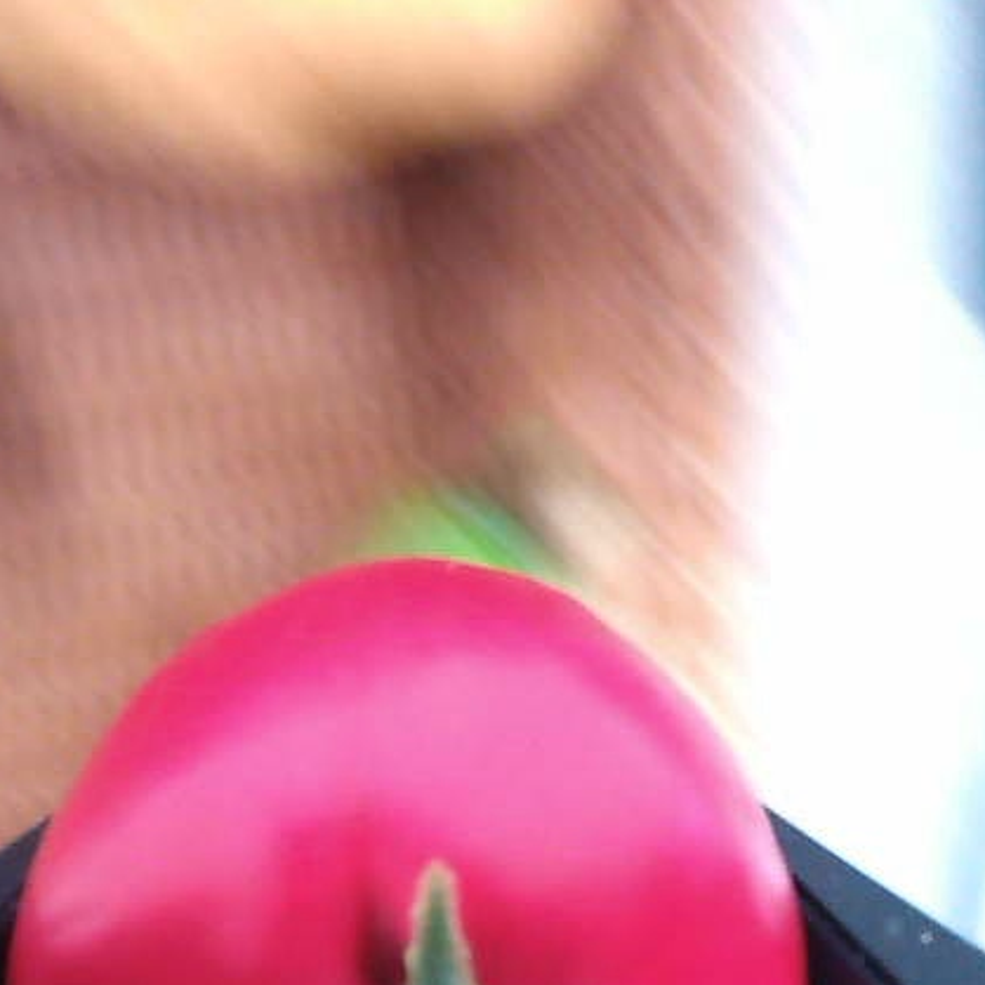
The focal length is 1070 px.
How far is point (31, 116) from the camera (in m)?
0.184
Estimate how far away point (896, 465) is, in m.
0.231
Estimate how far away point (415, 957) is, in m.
0.070
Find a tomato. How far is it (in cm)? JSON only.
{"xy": [406, 849], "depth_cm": 7.6}
